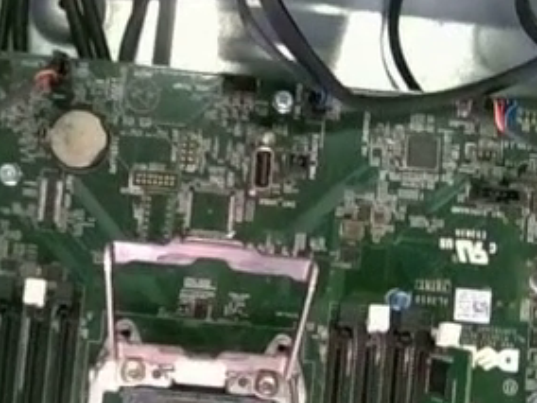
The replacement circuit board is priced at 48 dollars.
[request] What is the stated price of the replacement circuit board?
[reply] 48 dollars
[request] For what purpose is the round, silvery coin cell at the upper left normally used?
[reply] Powering the clock and retaining settings
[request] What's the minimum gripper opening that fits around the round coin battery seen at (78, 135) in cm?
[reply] About 2 centimeters
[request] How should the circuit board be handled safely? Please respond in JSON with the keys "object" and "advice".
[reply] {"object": "circuit board", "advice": "Hold it by the edges, avoid touching the components, and take precautions against static discharge."}
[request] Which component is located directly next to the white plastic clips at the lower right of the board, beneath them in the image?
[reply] The dark memory slots are directly below the white plastic clips.
